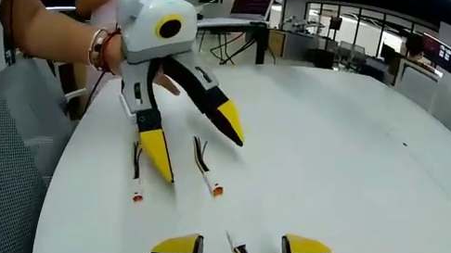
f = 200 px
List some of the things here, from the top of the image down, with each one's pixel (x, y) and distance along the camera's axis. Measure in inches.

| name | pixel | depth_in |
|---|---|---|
| gray mesh chair | [343, 49] | 166.7 |
| small white wire connector | [215, 189] | 7.3 |
| small white wire connector | [137, 189] | 7.0 |
| multicolored wire bundle | [137, 195] | 6.6 |

